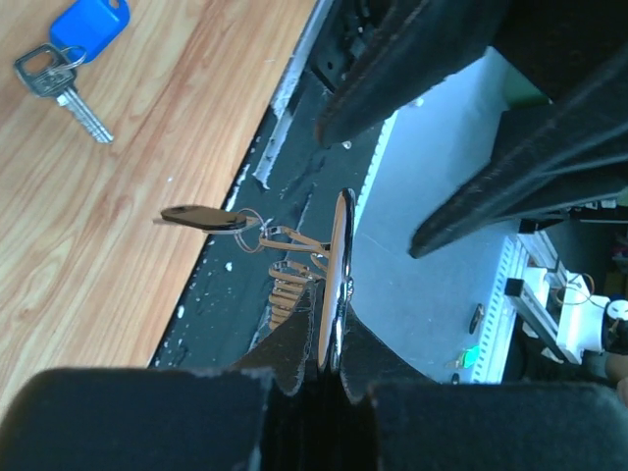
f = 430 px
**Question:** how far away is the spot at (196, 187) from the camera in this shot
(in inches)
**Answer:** 10.8

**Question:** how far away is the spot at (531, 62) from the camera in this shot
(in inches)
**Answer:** 5.7

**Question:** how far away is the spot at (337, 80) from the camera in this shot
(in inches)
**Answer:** 13.7

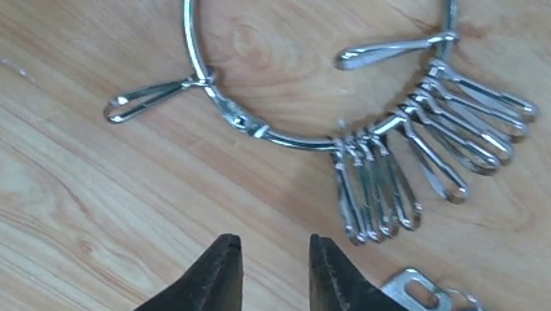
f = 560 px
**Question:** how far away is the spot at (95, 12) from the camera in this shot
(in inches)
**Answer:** 7.1

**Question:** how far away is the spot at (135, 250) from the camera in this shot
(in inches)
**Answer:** 7.8

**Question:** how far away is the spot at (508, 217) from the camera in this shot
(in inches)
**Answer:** 7.4

